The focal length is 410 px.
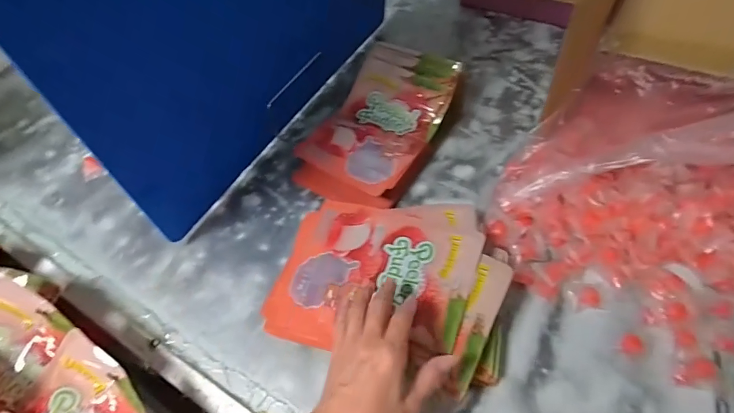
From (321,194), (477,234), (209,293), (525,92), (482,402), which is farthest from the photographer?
(525,92)

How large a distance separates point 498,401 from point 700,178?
0.37m

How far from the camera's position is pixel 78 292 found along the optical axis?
0.54 m

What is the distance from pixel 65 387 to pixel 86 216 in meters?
0.28

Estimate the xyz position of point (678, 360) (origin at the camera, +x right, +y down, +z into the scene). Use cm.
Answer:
(32.9, 16.2, 42.9)

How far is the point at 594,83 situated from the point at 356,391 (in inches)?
18.34

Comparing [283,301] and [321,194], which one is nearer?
[283,301]

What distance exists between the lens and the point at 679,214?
1.612 feet

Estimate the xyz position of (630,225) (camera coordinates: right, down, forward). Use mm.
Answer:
(324, 24, 500)

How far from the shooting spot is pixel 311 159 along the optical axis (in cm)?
60.0

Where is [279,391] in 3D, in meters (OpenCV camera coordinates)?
(-0.096, 0.203, 0.446)

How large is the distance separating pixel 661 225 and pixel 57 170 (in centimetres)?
88.9

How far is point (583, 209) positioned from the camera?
0.49m

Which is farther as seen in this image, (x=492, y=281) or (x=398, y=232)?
(x=398, y=232)

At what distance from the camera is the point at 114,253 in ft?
1.85

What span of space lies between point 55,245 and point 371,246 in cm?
46.4

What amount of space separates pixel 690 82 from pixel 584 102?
11.6cm

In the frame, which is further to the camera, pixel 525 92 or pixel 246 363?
pixel 525 92

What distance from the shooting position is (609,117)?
20.33 inches

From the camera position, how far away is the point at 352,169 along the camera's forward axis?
1.882 feet

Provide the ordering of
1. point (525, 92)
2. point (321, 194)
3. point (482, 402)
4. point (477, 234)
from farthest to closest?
point (525, 92) → point (321, 194) → point (477, 234) → point (482, 402)

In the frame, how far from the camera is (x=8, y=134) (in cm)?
72.7

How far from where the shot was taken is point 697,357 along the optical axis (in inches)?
16.71
